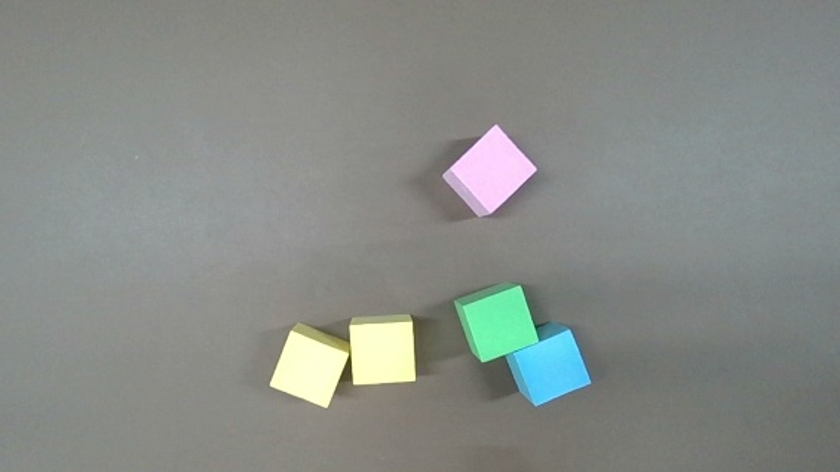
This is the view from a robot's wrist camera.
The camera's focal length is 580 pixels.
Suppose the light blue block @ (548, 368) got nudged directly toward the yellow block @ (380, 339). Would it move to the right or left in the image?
Left

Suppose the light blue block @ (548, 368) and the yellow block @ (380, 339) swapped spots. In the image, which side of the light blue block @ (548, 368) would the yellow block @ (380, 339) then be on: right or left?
Right

